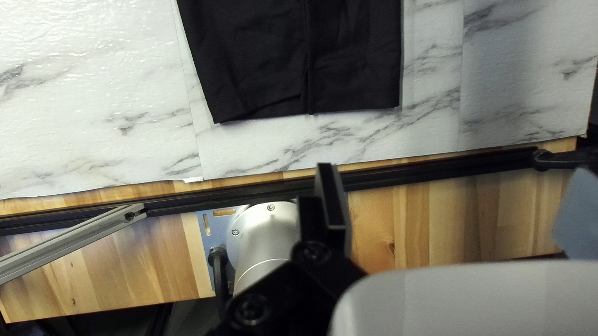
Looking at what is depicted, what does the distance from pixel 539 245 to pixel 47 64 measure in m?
0.647

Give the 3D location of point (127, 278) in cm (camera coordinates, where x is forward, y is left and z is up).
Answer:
(53.6, 22.9, -14.7)

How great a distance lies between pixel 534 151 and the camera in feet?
1.667

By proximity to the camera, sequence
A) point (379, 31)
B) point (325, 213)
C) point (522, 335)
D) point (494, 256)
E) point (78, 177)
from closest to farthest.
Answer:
1. point (522, 335)
2. point (325, 213)
3. point (379, 31)
4. point (78, 177)
5. point (494, 256)

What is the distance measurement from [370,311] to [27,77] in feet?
1.606

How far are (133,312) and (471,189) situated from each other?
873 millimetres

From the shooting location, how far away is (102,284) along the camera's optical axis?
0.536 m

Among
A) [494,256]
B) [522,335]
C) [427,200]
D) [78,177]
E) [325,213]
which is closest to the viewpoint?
[522,335]

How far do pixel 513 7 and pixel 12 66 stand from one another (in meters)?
0.541

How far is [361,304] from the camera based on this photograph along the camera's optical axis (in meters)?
0.075

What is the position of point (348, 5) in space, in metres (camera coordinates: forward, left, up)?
(0.432, -0.051, 0.169)

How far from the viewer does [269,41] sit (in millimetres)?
438

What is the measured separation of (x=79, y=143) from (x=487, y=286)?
484mm

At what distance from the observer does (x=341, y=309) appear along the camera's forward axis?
7.7cm

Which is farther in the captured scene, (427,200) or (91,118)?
(427,200)

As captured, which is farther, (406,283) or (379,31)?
(379,31)

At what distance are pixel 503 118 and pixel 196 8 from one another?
36.8cm

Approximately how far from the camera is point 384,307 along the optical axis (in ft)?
0.240

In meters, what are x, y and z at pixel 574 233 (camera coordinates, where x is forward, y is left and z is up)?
(0.146, -0.094, -0.022)

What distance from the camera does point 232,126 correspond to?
1.544ft

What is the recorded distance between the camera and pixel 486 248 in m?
0.565

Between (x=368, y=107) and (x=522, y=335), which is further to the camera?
(x=368, y=107)

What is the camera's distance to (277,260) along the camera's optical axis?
0.389 meters
